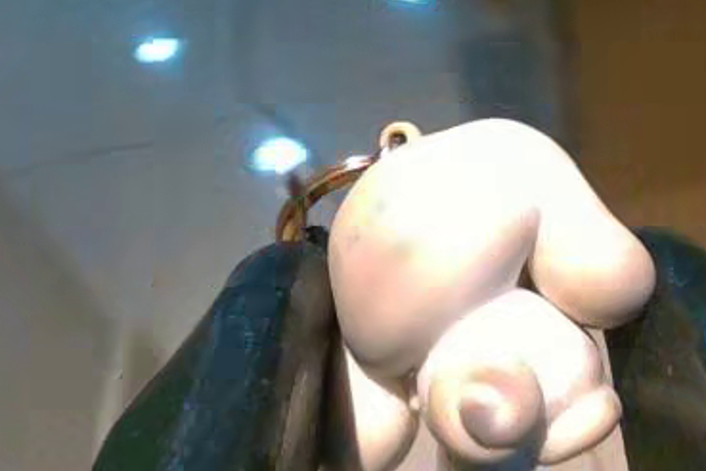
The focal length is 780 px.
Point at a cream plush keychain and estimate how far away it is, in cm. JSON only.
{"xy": [477, 251], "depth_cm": 7.8}
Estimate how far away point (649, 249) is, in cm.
8.3
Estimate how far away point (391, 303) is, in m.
0.080
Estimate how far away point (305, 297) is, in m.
0.080
